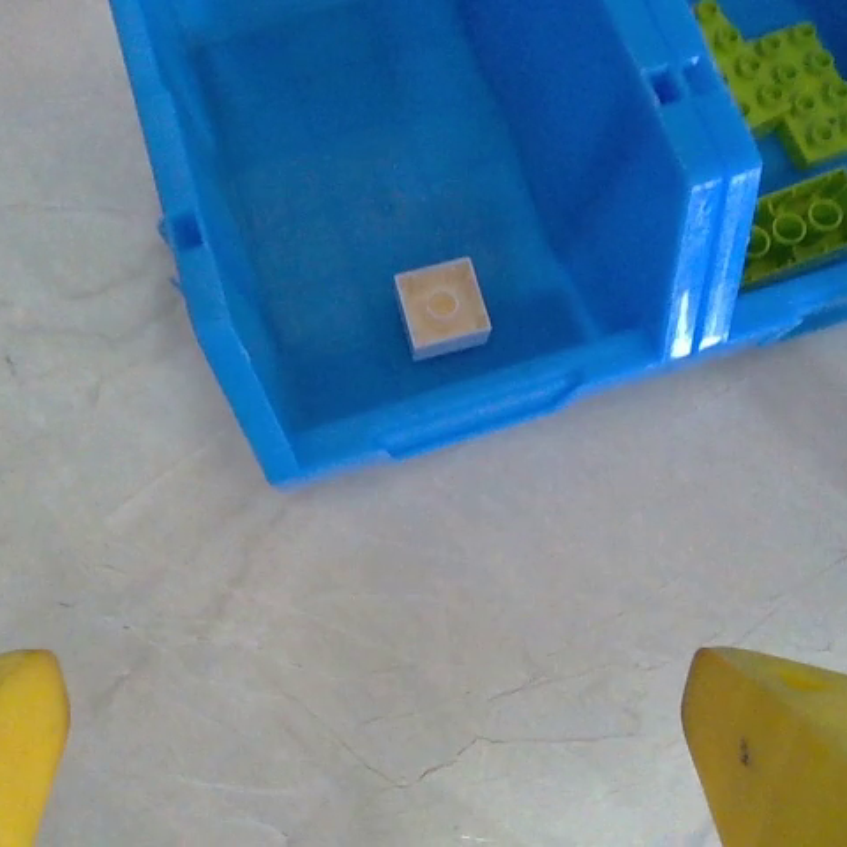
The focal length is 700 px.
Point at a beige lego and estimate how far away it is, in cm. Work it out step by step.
Position in the image: (445, 318)
Edge pixels: (432, 267), (454, 351)
Apparent span = sqrt((454 - 432)**2 + (351 - 267)**2) = 87 px
True span ~ 3.5 cm
Distance = focal length * true span / apparent span = 700 * 3.5 / 87 = 28.2 cm
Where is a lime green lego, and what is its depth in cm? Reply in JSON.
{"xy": [814, 219], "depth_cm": 28.0}
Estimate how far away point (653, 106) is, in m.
0.20
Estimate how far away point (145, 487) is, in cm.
29.2
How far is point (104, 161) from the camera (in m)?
0.32
